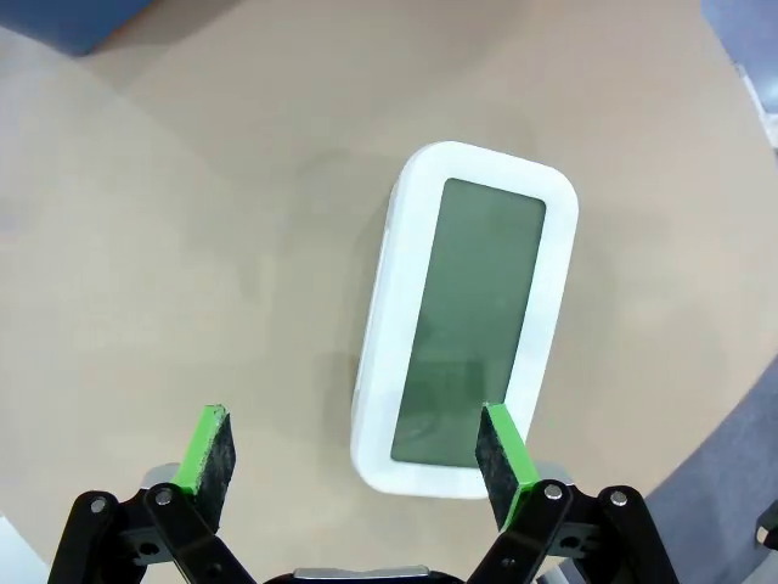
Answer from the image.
In reality, the digital clock is 7.1 cm wide.
